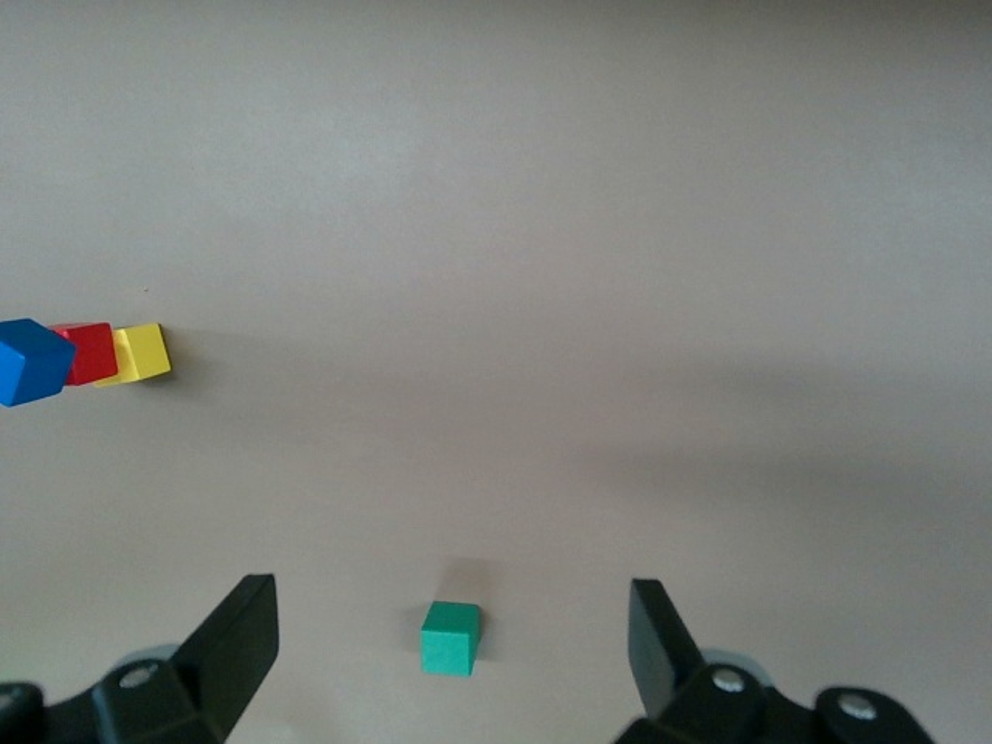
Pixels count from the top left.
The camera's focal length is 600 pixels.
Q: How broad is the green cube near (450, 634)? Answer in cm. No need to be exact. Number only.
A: 5
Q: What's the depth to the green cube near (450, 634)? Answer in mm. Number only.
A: 578
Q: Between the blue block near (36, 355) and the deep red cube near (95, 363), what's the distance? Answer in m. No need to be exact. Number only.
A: 0.07
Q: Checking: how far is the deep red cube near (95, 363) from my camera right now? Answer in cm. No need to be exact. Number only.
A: 53
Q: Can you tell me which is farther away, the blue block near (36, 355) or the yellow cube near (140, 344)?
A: yellow cube
